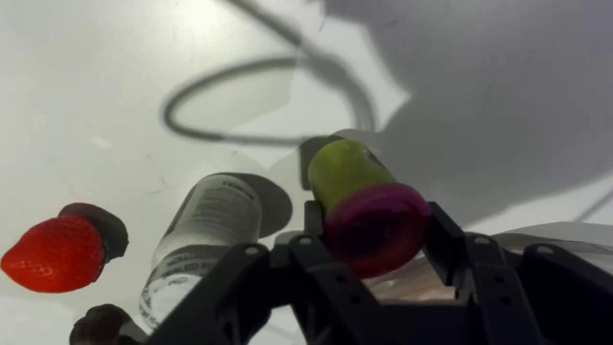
the magenta lid @ (378, 230) camera range (centimetres) = 14.8
est. distance point (342, 212) to the magenta lid @ (378, 230) (centimetres) = 1.9
viewer distance to the tub @ (351, 177) (centimetres) = 15.5
lens-to-strawberry @ (54, 253) distance (centimetres) = 19.1
camera range to point (171, 144) (centimetres) = 20.1
